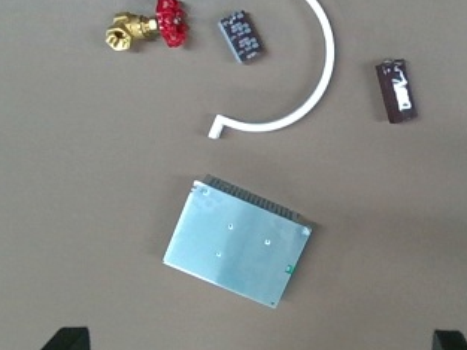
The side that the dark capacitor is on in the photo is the right.
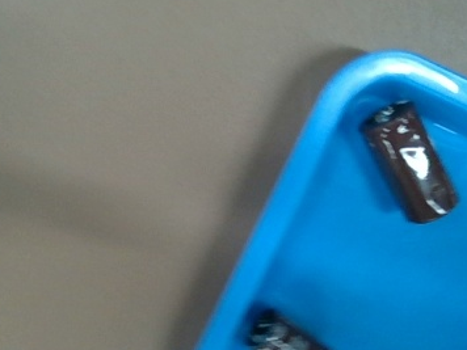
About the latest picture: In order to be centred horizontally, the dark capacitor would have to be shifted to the left.
